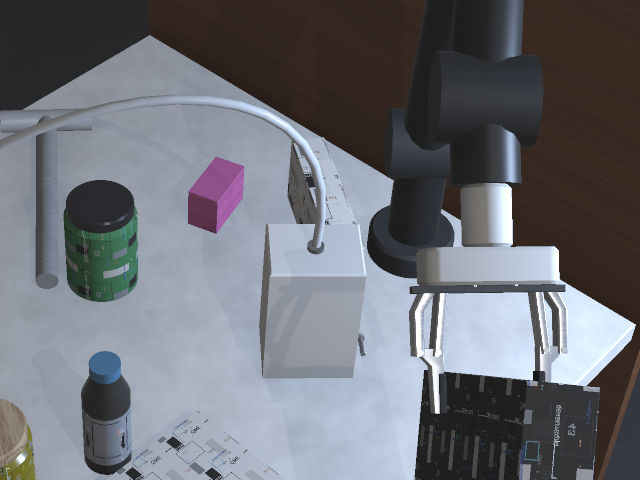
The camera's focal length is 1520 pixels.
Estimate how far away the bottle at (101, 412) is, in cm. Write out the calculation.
Actual size ≈ 4.5 cm
Opposite edges: (82, 413), (130, 412)
Size in pixels = √((130 - 82)² + (413 - 412)²) = 48 px
Depth = focal length · actual size / size in pixels = 1520 · 4.5 / 48 = 142.5 cm
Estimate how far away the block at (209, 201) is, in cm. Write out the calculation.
Actual size ≈ 8.8 cm
Opposite edges: (193, 224), (238, 164)
Size in pixels = √((238 - 193)² + (224 - 164)²) = 75 px
Depth = focal length · actual size / size in pixels = 1520 · 8.8 / 75 = 178.3 cm
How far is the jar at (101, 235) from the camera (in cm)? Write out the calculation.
Actual size ≈ 13.4 cm
Opposite edges: (101, 180), (101, 301)
Size in pixels = 301 - 180 = 121 px
Depth = focal length · actual size / size in pixels = 1520 · 13.4 / 121 = 168.3 cm
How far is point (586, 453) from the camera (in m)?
1.091
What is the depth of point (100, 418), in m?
1.445
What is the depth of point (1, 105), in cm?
295.2
